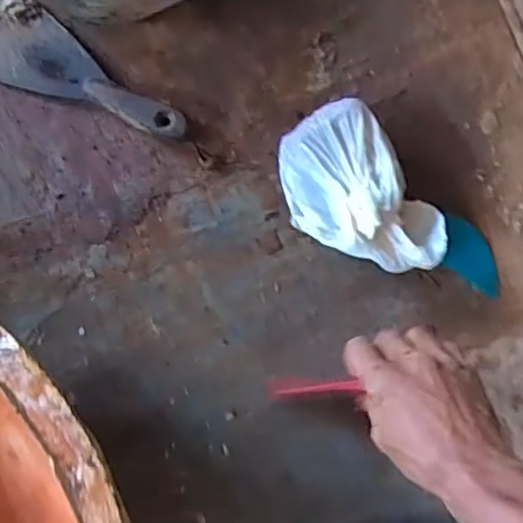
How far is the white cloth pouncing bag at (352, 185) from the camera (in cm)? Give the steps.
Edges: (318, 108), (430, 270)
Real span ≈ 15.9 cm
Apparent span = √((430 - 318)² + (270 - 108)²) = 197 px
Focal length ≈ 630 px
Distance = focal length × real span / apparent span = 630 × 15.9 / 197 = 50.8 cm
